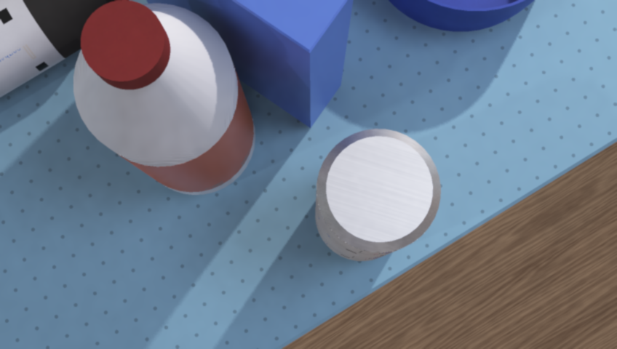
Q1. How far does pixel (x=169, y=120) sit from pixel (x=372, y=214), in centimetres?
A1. about 9.3 cm

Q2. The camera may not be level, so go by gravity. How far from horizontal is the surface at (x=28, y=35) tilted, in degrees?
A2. about 33°

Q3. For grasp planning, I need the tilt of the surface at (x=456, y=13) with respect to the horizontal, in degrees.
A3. about 89°

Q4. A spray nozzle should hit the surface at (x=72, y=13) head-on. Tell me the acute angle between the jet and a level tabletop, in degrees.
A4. about 47°

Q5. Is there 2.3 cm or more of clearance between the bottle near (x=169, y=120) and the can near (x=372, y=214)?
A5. yes

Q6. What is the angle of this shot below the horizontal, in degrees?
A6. about 82°

